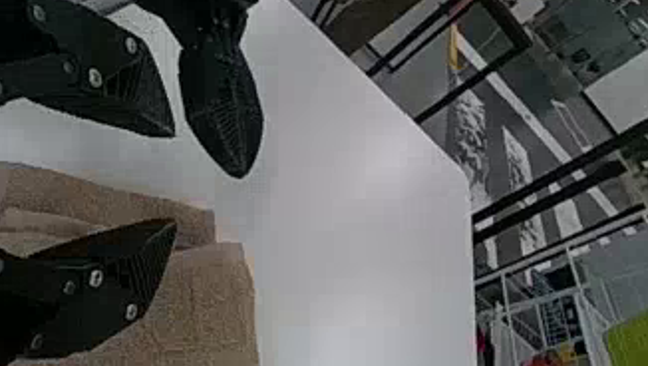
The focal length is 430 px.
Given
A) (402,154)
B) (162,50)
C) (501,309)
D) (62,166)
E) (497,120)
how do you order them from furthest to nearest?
(497,120) > (501,309) > (402,154) > (162,50) > (62,166)

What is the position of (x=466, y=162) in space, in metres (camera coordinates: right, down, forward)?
(1.069, -0.157, 3.241)

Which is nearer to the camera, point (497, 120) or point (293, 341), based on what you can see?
point (293, 341)

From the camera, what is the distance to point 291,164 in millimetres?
517

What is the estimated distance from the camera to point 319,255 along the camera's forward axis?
18.45 inches

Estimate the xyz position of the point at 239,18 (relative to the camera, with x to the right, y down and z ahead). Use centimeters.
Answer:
(-6.6, -12.9, 33.6)

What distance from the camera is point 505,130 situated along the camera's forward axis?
14.494 feet

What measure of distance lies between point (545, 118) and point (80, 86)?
681.4 cm

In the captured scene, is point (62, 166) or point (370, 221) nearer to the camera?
point (62, 166)

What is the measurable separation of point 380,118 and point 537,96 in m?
6.70

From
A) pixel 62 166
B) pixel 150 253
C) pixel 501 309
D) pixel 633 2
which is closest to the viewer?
pixel 150 253

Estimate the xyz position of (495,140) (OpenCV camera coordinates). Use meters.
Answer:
(1.597, -0.398, 3.994)

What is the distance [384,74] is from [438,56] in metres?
1.37

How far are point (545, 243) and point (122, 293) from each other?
3770 millimetres

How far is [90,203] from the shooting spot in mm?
313

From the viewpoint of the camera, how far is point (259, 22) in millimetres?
632

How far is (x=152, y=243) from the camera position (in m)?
0.18

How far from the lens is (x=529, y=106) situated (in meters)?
5.82

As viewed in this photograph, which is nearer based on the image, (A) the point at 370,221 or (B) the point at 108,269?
(B) the point at 108,269

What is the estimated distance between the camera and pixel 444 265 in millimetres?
632

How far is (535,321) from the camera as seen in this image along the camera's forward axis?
211.7cm

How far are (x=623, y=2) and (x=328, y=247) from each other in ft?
31.86

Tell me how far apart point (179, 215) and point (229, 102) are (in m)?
0.10
